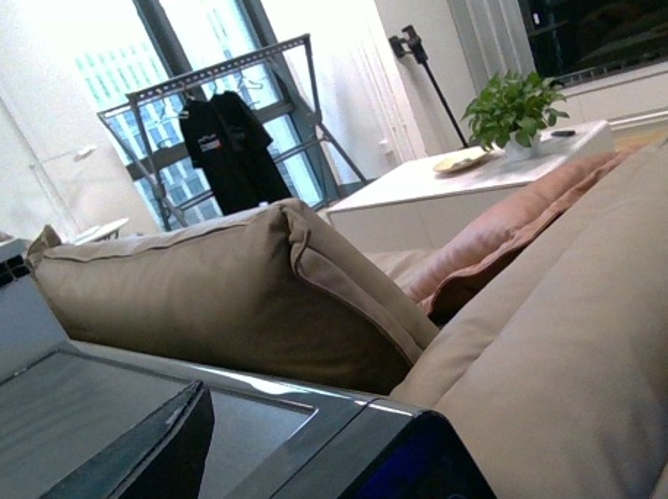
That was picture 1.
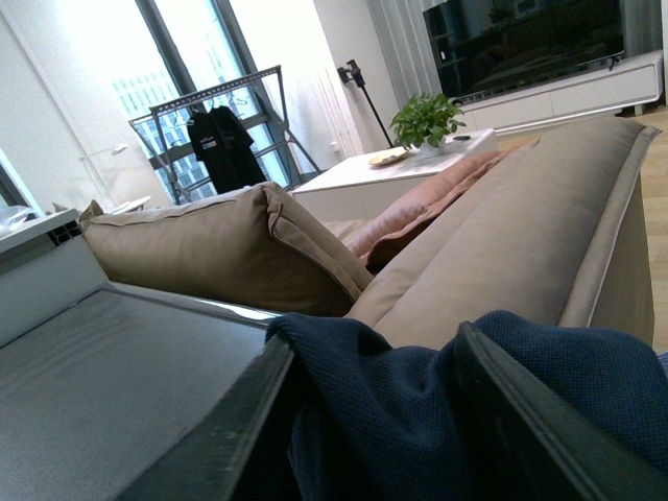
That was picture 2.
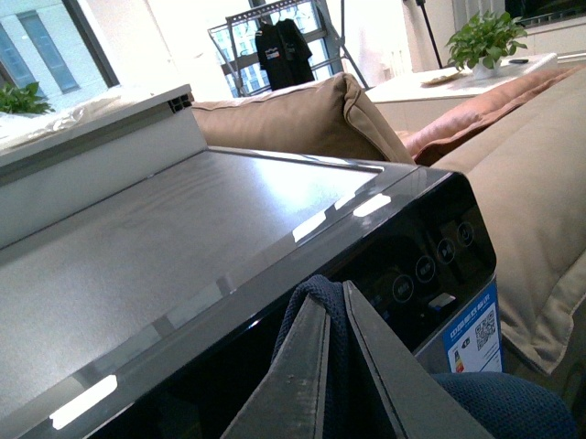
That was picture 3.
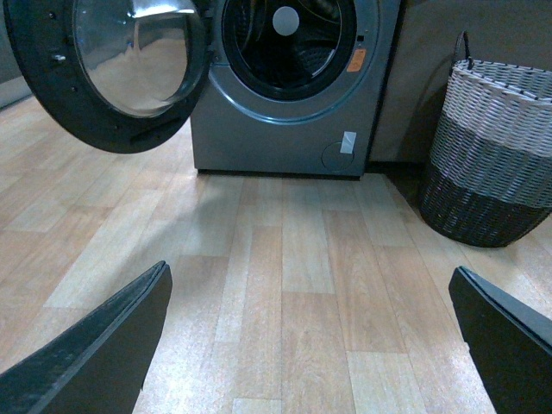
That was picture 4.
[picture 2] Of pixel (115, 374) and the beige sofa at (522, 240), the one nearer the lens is pixel (115, 374).
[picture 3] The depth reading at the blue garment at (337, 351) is 8cm.
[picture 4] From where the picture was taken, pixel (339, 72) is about 102cm away.
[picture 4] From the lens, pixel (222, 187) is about 116cm away.
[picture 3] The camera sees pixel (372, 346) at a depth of 7cm.
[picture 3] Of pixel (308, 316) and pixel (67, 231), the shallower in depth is pixel (308, 316).
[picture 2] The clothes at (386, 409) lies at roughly 9cm from the camera.
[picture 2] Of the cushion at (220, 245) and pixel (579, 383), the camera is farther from the cushion at (220, 245).
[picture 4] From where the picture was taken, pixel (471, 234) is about 97cm away.
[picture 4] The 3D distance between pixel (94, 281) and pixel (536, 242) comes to 123cm.
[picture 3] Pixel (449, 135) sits 101cm from the camera.
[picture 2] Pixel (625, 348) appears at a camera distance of 9cm.
